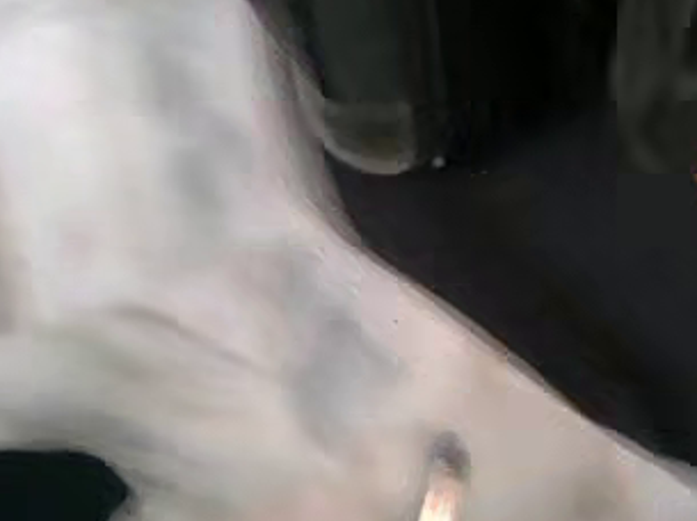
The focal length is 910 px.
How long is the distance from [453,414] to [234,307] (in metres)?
0.27

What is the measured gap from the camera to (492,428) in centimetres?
102.7

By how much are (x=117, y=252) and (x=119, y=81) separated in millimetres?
177

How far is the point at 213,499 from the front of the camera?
1082 mm

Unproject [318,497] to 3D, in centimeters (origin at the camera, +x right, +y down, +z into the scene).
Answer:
(-3.2, 27.3, 107.7)

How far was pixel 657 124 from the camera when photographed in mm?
84

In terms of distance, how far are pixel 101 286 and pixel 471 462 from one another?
0.45 meters

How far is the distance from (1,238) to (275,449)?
363 mm

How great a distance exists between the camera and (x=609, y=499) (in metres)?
1.07

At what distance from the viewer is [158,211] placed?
0.93m

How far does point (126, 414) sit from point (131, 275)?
17.2cm

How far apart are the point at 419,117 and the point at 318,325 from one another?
0.89 metres

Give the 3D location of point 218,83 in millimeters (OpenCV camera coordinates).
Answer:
(-120, -167, 866)

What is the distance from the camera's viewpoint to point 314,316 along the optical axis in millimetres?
967

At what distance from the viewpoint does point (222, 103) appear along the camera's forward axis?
2.869 feet

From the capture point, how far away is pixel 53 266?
37.78 inches

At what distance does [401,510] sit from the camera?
1085mm

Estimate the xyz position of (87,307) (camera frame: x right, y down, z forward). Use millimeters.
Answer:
(-264, 47, 977)
